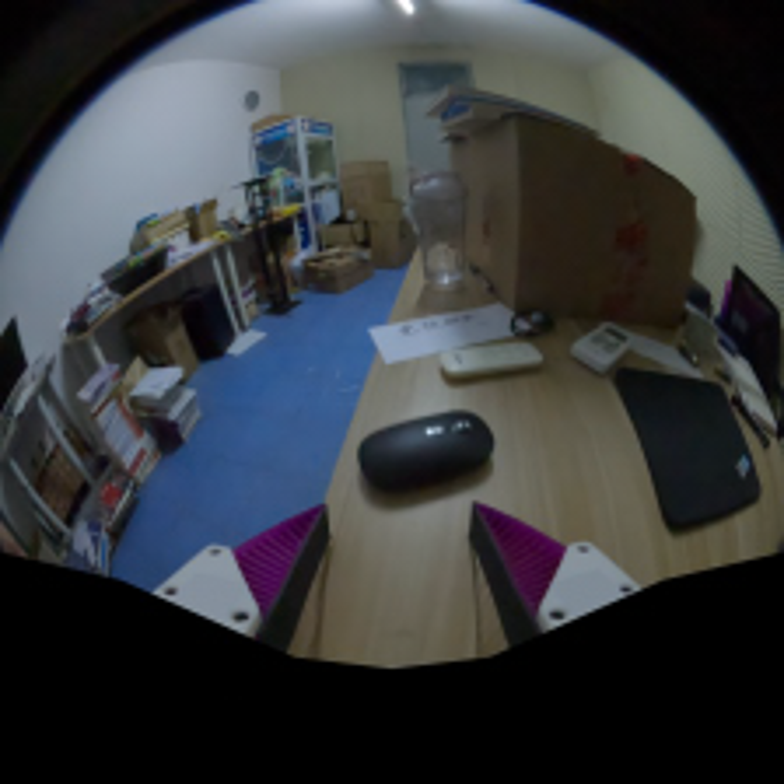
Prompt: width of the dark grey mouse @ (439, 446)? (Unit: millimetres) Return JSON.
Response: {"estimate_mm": 46}

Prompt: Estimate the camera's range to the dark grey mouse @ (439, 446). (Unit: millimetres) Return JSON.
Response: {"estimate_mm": 214}

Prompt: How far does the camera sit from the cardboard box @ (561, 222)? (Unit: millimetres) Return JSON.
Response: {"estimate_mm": 317}

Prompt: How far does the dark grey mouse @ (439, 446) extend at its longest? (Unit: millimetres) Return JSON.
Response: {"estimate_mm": 99}

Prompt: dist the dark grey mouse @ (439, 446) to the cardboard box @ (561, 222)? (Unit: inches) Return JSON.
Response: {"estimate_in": 13.6}

